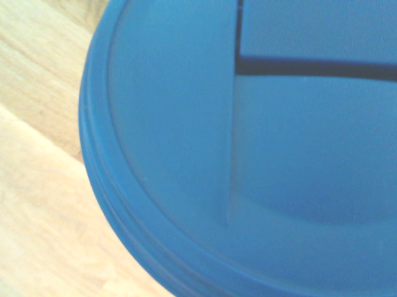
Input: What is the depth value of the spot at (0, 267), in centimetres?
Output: 26.5 cm.
